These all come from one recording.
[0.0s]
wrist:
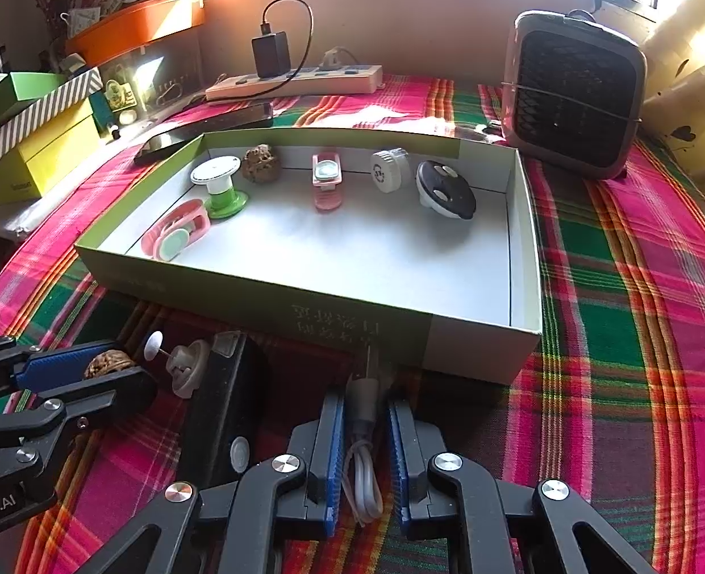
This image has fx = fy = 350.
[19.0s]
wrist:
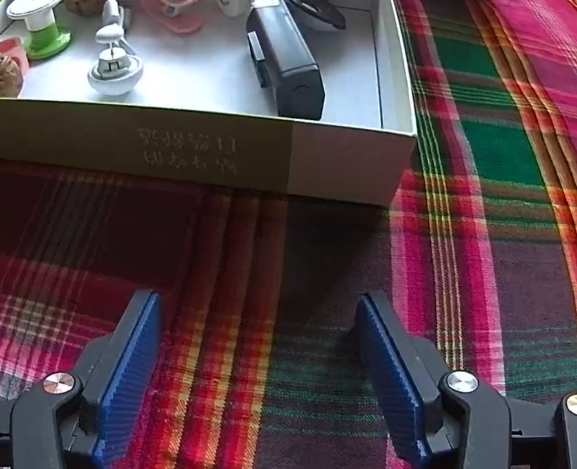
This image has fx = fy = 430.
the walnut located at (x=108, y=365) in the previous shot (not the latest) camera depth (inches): 4.7
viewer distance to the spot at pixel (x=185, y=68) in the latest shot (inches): 7.3
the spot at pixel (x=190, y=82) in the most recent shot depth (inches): 7.1
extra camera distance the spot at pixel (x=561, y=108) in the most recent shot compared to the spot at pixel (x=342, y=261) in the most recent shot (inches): 2.1
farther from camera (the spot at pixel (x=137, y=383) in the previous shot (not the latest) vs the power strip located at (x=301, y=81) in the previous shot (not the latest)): power strip located at (x=301, y=81) in the previous shot (not the latest)
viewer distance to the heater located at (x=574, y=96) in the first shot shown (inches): 7.8
